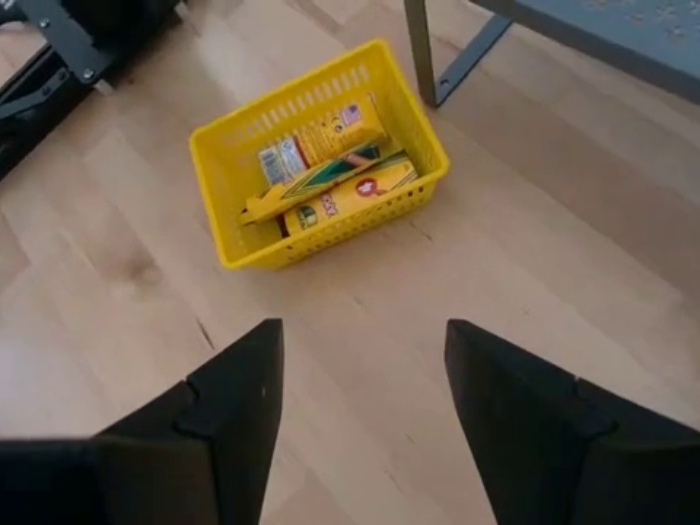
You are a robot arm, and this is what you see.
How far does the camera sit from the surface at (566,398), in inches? 2.8
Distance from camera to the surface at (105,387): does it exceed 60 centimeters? No
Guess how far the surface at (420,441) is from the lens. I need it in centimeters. 29.3
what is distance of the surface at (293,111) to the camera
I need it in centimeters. 34.3
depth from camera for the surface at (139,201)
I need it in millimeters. 400
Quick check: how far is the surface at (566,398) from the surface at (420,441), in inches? 9.5
